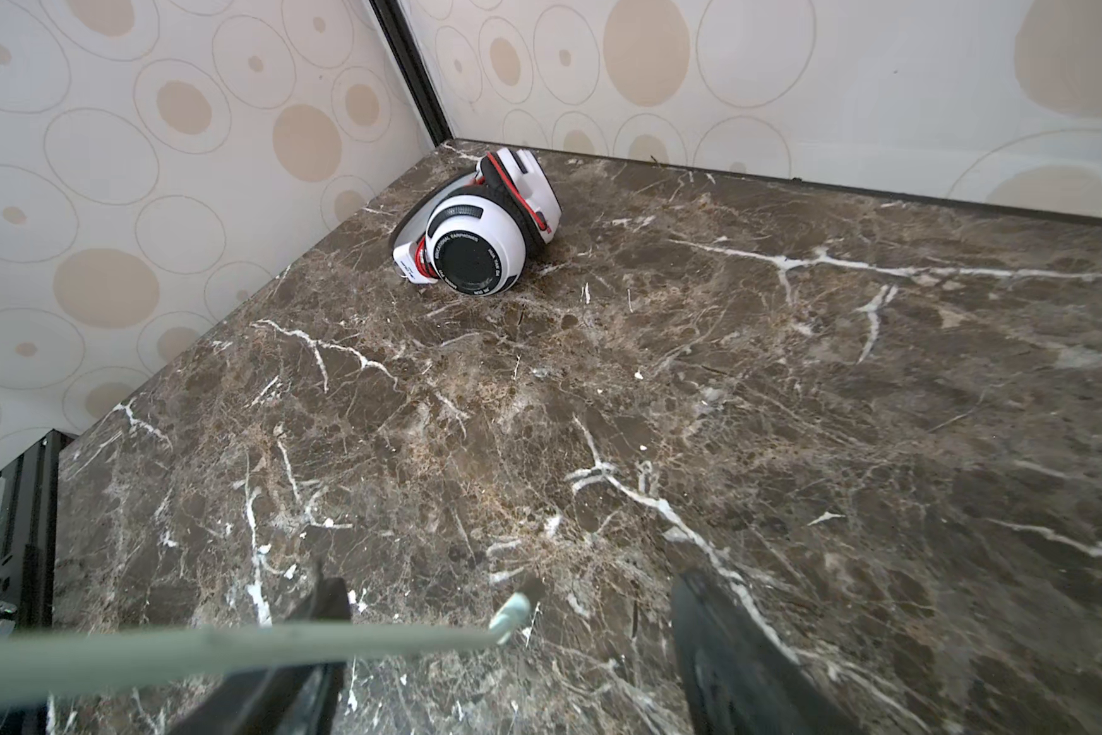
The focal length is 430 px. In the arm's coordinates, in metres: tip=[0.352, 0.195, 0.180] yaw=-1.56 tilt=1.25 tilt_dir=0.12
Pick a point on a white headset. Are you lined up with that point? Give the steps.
White headset: pixel (475, 239)
Spot straight below the gripper: (617, 697)
Gap right in the image ≈ -0.060 m
Gap up in the image ≈ 0.295 m
Image right, in the arm's axes = (cos(yaw), sin(yaw)) = (cos(-1.56), sin(-1.56)) = (0.011, -1.000)
Image up, in the arm's axes = (-sin(yaw), cos(yaw)) = (1.000, 0.011)
Move = gap right × image right + gap up × image up = -0.060 × (0.011, -1.000) + 0.295 × (1.000, 0.011) = (0.294, 0.063) m
New position = tip + move = (0.352, 0.195) + (0.294, 0.063) = (0.646, 0.258) m
Length of the move = √(0.294² + 0.063²) = 0.301 m
Lined up (within 0.02 m)? 0.301 ≥ 0.02, so no
